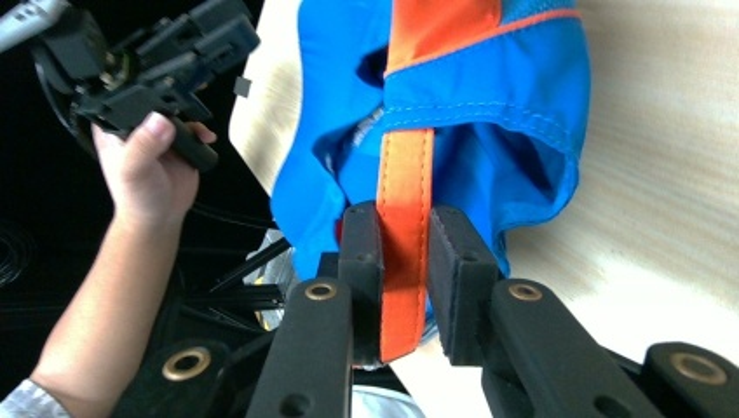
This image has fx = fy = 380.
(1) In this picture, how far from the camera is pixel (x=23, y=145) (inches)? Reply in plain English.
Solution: The z-distance from the camera to pixel (x=23, y=145) is 36.5in.
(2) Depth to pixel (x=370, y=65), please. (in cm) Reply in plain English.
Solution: The estimated depth of pixel (x=370, y=65) from the camera is 22.1cm.
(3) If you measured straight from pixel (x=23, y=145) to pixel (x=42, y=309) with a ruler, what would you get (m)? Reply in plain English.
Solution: The estimated distance from pixel (x=42, y=309) to pixel (x=23, y=145) is 0.449m.
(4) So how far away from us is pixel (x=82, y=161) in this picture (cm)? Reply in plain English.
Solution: The distance from the camera to pixel (x=82, y=161) is 102.1cm.
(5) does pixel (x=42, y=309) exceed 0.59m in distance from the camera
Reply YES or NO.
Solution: YES
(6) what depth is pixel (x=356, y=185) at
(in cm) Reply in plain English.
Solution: The camera sees pixel (x=356, y=185) at a depth of 18.7cm.
